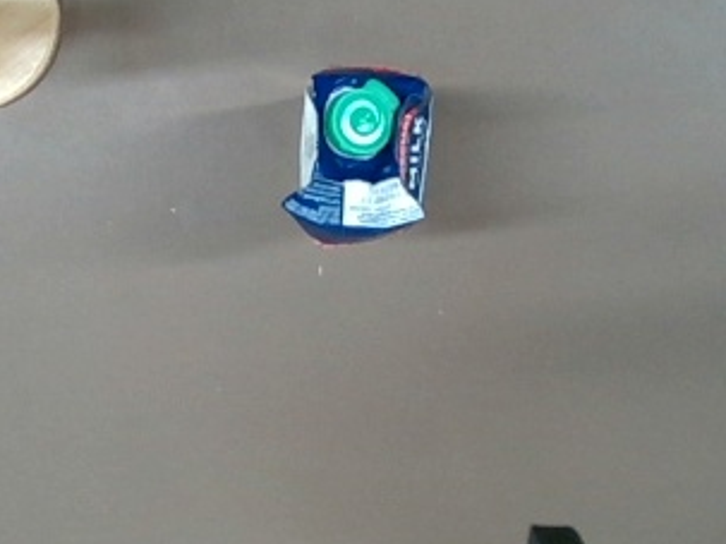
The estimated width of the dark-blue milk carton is six centimetres.
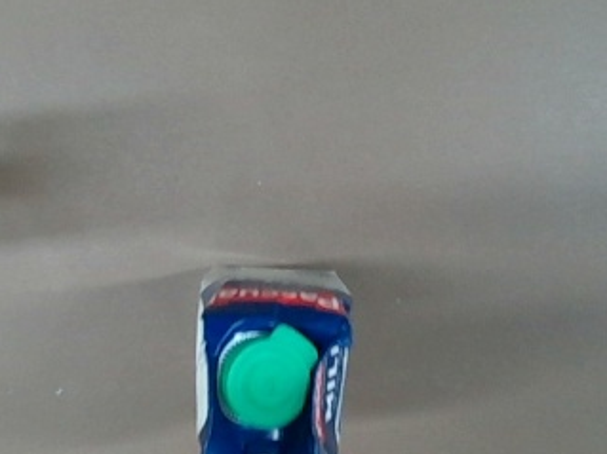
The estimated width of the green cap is three centimetres.
